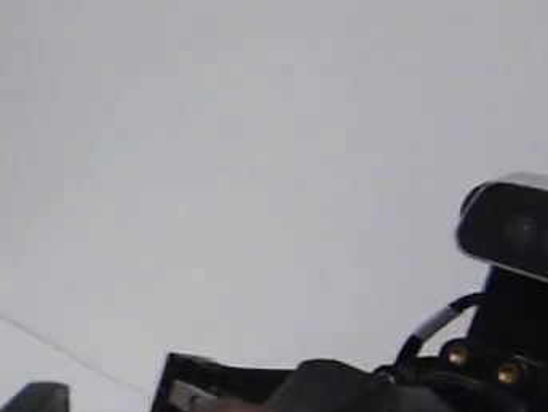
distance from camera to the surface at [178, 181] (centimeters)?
76.6 cm

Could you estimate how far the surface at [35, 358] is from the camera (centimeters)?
70.1 cm

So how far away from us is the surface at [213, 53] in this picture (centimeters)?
74.2 cm

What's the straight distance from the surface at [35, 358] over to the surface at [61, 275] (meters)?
0.139 m

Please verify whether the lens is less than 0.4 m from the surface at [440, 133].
Nope

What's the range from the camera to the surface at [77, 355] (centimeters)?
75.6 cm

